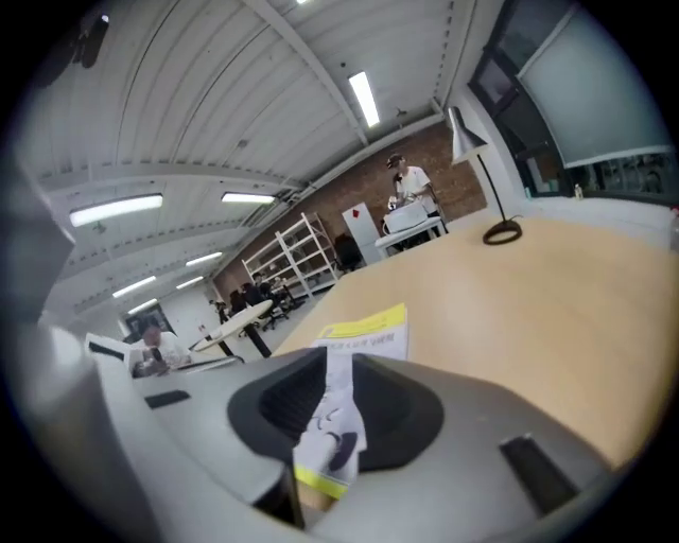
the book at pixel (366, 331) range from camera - 0.257 m
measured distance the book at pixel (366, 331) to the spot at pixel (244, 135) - 2.691 m
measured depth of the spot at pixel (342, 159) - 3.502 m
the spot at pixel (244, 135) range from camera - 1.590 m
